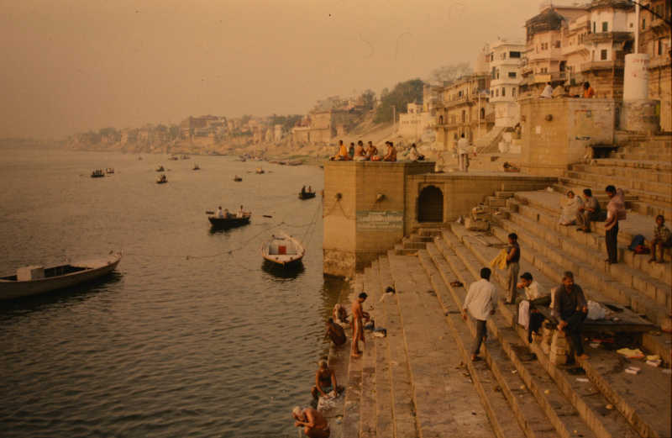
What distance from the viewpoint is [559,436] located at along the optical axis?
17.1ft

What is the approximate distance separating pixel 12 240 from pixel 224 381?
2438 cm

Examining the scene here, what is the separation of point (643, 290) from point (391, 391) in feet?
11.1

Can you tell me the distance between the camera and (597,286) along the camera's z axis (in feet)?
26.0

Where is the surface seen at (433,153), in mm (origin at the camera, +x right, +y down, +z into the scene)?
(10391, -6957, 60750)

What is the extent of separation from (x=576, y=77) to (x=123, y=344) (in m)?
33.9

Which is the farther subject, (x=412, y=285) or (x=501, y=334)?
(x=412, y=285)

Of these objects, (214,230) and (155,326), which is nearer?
(155,326)

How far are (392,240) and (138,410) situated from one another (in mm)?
8499

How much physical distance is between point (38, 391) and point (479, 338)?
8.94m

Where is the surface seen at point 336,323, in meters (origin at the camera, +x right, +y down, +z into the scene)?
(0.01, 1.97, 10.81)

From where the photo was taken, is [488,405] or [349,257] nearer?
[488,405]

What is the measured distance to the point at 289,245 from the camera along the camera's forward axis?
21656 millimetres

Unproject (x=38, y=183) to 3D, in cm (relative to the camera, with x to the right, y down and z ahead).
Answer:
(-3871, -459, 7438)

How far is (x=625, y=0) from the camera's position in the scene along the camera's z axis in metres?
33.5

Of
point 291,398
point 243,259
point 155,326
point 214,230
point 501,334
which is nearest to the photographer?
point 501,334

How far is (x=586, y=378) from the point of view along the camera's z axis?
573 centimetres

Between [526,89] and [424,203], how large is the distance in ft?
102

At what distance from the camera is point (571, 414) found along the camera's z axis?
5.34 m

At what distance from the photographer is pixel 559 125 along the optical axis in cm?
1543

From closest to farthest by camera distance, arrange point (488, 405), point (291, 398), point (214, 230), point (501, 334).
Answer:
1. point (488, 405)
2. point (501, 334)
3. point (291, 398)
4. point (214, 230)

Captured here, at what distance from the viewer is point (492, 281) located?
981 cm

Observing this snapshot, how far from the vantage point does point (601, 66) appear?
33.1 meters
